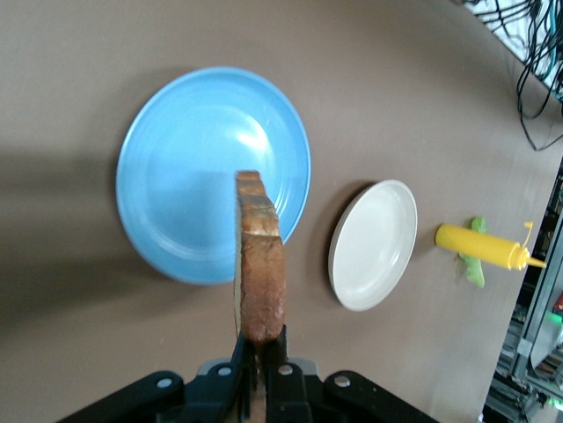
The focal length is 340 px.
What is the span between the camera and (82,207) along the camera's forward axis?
274 millimetres

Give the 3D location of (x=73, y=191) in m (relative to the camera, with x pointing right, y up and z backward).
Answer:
(-0.167, 0.018, -0.267)

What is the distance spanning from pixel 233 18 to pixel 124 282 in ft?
0.867

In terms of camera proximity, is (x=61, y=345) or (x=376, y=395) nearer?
(x=376, y=395)

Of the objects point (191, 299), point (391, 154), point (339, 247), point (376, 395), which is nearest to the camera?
point (376, 395)

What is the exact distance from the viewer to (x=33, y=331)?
0.274 metres

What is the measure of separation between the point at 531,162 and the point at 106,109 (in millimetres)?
1143

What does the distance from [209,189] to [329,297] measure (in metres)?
0.275

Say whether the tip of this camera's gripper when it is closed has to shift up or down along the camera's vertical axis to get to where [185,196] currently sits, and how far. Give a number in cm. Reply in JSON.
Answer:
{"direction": "up", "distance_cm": 8.0}

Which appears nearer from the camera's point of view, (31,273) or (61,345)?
(31,273)

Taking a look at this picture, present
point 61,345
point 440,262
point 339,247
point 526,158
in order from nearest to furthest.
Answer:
1. point 61,345
2. point 339,247
3. point 440,262
4. point 526,158

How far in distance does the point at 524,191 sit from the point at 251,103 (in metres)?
1.026

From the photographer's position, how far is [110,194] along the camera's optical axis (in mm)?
285

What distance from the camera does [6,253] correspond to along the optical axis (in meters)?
0.250

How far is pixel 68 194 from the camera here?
26.6 centimetres

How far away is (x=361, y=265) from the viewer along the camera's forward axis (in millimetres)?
539

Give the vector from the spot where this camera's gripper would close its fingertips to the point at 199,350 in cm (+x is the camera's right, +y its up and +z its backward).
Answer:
(-8.6, -9.1, -22.0)

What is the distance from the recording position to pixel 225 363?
12.2 centimetres

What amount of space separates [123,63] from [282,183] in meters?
0.191

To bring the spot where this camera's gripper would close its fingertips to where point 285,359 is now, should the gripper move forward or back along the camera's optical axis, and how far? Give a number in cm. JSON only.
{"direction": "back", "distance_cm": 3.6}

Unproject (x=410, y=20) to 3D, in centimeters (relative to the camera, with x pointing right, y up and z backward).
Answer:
(17.9, 27.5, -47.9)

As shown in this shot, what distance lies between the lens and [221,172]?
0.339m

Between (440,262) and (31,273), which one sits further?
(440,262)

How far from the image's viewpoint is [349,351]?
0.594 meters

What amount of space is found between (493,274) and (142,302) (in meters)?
1.035

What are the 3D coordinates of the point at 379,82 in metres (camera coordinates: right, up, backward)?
(0.131, 0.183, -0.469)

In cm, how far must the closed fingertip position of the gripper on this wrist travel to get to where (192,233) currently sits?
19.2
